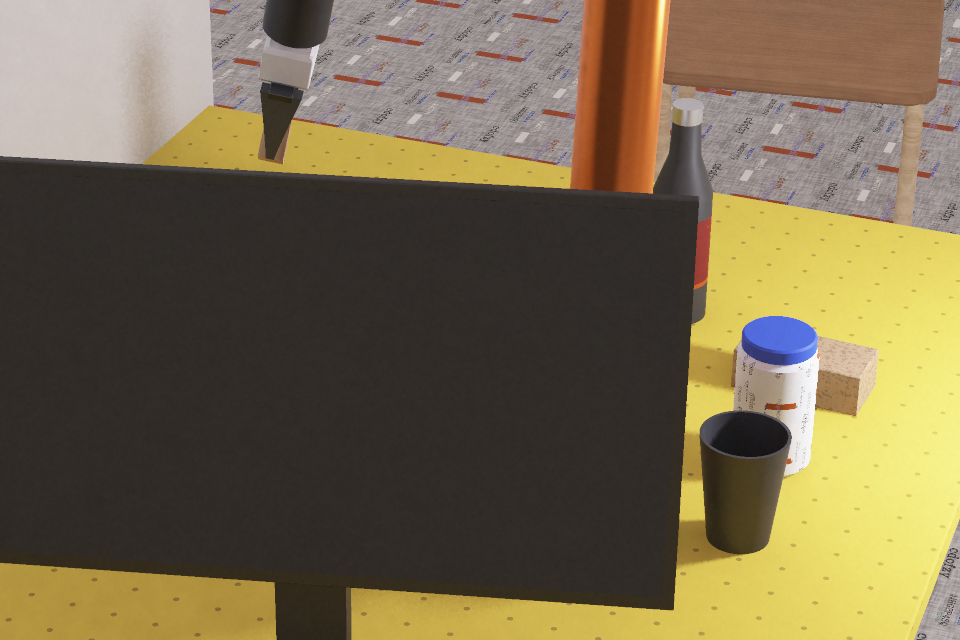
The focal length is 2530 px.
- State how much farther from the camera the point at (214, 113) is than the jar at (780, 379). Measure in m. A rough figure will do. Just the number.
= 0.7
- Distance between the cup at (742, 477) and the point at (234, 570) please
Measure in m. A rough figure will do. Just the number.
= 0.5
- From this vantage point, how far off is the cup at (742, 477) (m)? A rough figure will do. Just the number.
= 2.2
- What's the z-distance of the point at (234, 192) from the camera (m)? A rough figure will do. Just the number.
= 1.8
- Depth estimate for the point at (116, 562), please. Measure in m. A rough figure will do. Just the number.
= 1.9
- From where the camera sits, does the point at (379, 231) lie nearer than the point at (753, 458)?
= yes
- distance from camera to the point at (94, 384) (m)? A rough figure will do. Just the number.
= 1.8
